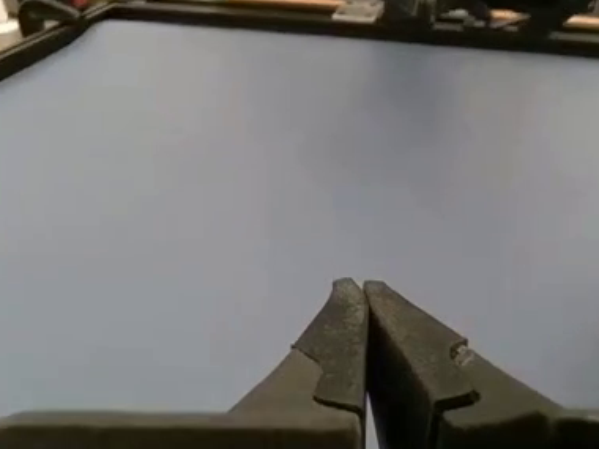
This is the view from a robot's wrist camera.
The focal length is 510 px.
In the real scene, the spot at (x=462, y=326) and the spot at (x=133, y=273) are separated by 16.2 centimeters, point to point.
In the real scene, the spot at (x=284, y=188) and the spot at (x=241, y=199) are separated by 2.9 centimeters, point to point.
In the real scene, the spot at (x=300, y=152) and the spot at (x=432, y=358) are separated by 30.7 centimeters, point to point.
